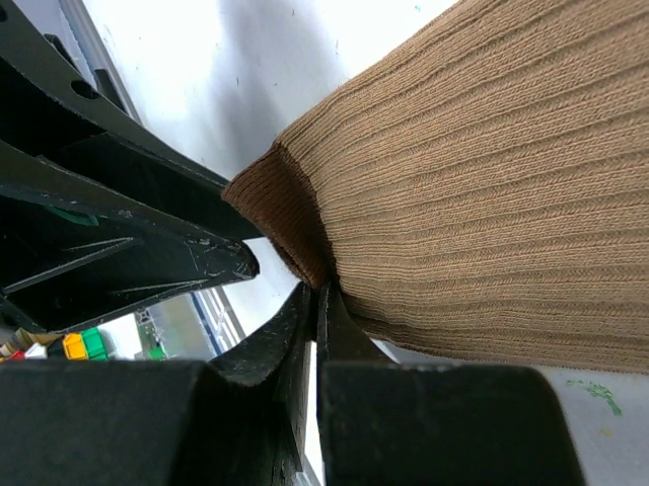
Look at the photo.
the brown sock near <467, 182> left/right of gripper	right
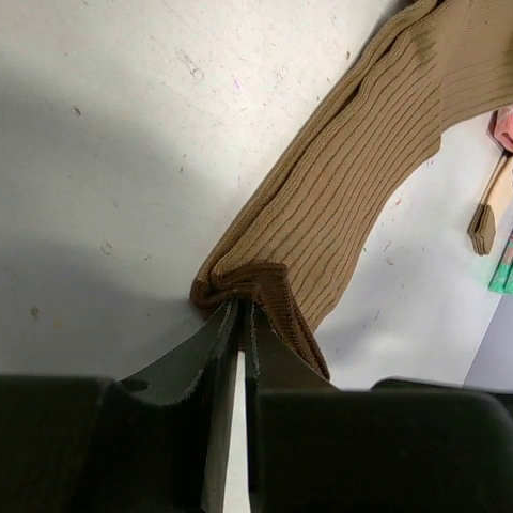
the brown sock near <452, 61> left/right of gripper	right
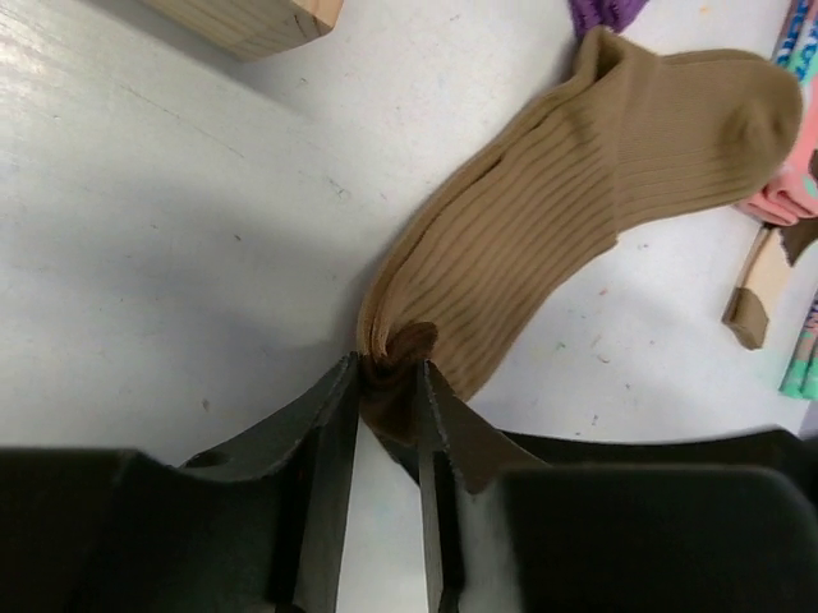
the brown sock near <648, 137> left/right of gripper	right
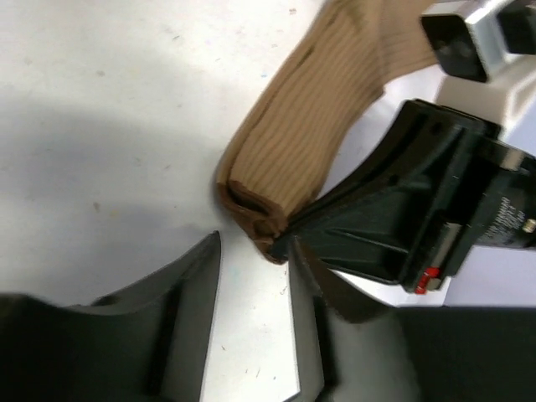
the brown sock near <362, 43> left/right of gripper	right
